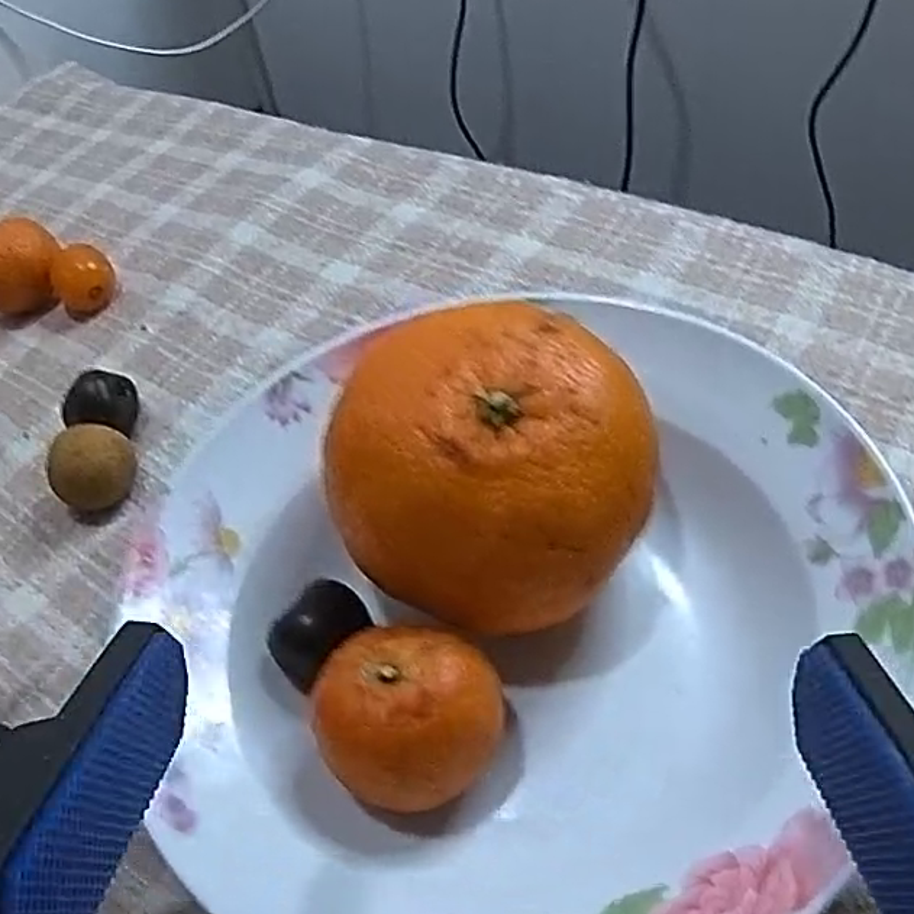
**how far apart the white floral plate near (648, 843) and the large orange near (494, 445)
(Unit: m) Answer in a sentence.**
A string stretched from the white floral plate near (648, 843) to the large orange near (494, 445) would measure 0.085 m.

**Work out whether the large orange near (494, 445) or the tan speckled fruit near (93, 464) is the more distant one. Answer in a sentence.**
Of the large orange near (494, 445) and the tan speckled fruit near (93, 464), the one farther from the camera is the tan speckled fruit.

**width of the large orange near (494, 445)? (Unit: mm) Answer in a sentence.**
The width of the large orange near (494, 445) is 69 mm.

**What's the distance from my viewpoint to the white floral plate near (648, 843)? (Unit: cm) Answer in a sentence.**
The white floral plate near (648, 843) is at a depth of 15.9 cm.

